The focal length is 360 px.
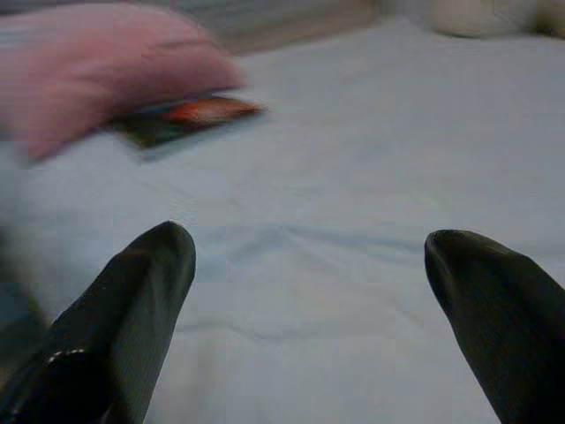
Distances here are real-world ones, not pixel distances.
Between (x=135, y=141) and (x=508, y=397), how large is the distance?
0.475m

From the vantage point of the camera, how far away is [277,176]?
15.20 inches

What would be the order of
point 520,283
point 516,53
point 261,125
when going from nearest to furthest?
point 520,283, point 261,125, point 516,53

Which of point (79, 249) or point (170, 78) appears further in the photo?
point (170, 78)

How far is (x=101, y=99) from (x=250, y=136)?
23.1 centimetres

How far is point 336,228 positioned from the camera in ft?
1.019

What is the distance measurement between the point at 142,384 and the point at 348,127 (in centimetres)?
44.6

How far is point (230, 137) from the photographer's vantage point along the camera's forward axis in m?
0.465

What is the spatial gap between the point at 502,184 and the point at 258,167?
251mm

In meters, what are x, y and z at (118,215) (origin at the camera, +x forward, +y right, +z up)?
(0.356, -0.164, -0.005)

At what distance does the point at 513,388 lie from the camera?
0.068 metres

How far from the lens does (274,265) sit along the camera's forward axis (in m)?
0.282

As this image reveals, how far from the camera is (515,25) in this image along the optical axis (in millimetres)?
856

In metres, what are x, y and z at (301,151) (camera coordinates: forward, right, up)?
(0.429, 0.022, 0.071)

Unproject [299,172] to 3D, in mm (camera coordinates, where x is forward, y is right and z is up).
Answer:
(390, 18, 41)

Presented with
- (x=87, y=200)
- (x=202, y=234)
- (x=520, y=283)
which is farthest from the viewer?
(x=87, y=200)

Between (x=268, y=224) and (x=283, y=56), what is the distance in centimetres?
60.7

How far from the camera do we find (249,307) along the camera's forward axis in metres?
0.255

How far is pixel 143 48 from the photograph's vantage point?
53.9 cm

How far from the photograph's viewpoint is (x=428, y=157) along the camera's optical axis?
402mm

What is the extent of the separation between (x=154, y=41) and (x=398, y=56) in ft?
1.698

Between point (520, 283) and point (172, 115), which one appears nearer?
point (520, 283)

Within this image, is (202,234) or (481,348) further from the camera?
(202,234)
